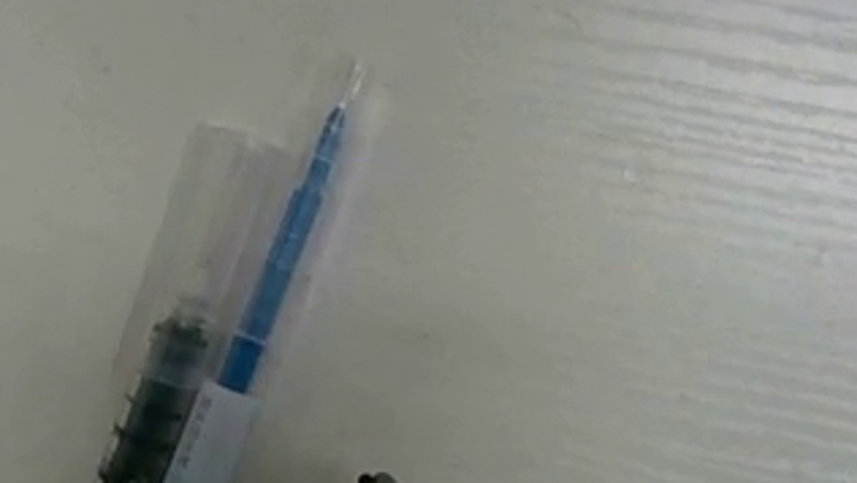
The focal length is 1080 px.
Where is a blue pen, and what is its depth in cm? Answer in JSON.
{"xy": [288, 242], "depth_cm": 17.0}
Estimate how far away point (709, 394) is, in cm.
15.8
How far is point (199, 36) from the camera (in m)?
0.17
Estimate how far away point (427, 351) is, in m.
0.17
